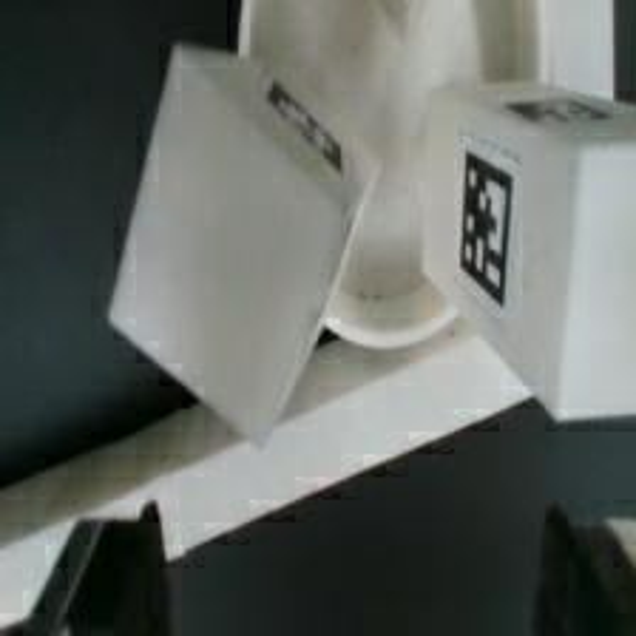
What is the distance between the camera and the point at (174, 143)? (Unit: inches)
3.3 inches
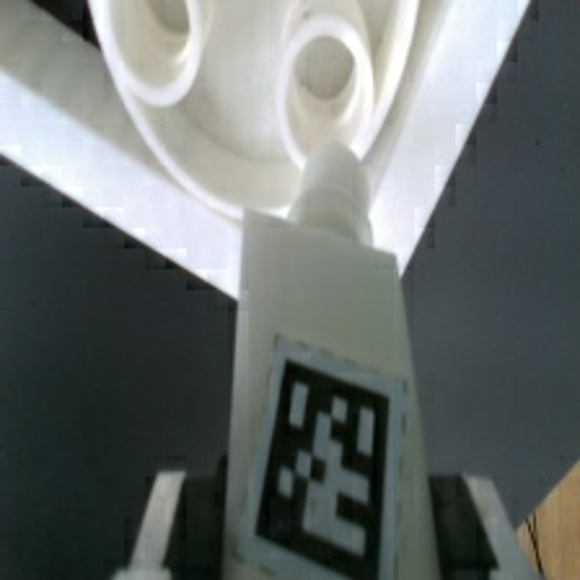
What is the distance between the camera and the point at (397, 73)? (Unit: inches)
5.2 inches
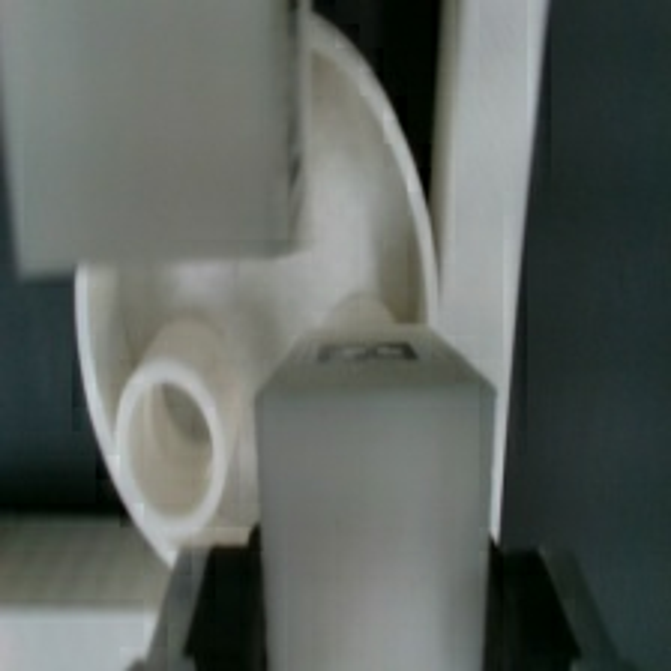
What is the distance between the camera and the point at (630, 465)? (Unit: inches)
6.9 inches
